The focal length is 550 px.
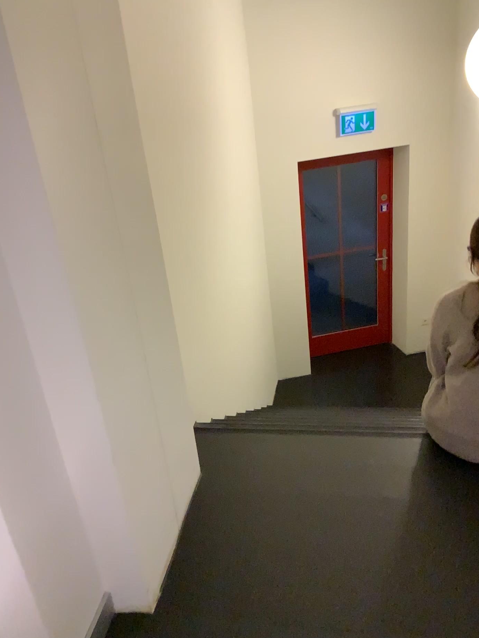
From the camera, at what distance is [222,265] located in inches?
130

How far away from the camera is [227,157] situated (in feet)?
11.5

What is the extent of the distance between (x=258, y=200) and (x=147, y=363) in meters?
3.26

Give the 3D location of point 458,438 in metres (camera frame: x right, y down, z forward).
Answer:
(0.74, 0.41, 1.88)

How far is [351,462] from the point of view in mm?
2038

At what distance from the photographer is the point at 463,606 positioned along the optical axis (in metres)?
1.46

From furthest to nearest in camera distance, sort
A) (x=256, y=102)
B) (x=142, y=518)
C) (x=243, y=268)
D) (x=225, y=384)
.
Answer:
(x=256, y=102), (x=243, y=268), (x=225, y=384), (x=142, y=518)

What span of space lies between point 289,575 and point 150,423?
0.60 metres

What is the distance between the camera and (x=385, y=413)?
2257 millimetres

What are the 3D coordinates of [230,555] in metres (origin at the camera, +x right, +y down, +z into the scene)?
(-0.03, 0.72, 1.69)

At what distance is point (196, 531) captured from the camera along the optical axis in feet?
5.85

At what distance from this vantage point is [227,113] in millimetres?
3549

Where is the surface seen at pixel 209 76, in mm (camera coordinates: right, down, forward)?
(-169, -1370, 3083)

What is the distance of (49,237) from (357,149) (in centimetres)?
412

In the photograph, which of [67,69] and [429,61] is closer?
[67,69]

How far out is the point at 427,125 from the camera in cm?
465

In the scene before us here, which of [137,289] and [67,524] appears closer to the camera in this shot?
[67,524]

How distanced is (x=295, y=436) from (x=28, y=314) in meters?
1.32

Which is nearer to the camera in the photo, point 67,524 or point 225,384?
point 67,524

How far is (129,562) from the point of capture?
1.48 m

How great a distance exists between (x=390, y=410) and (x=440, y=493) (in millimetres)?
538

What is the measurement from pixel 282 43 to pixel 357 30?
62 centimetres

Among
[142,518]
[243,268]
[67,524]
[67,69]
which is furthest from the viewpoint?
[243,268]
